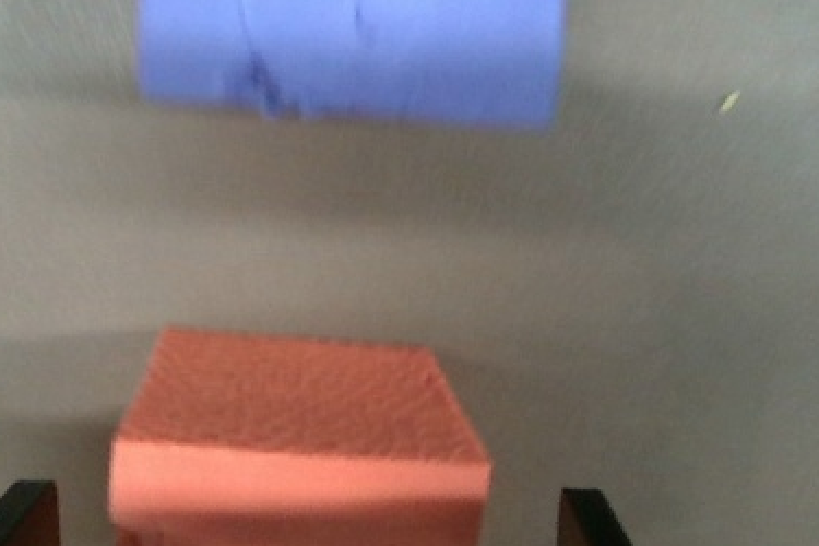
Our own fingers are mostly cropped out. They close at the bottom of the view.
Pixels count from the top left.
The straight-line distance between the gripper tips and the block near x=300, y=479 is 4 centimeters.
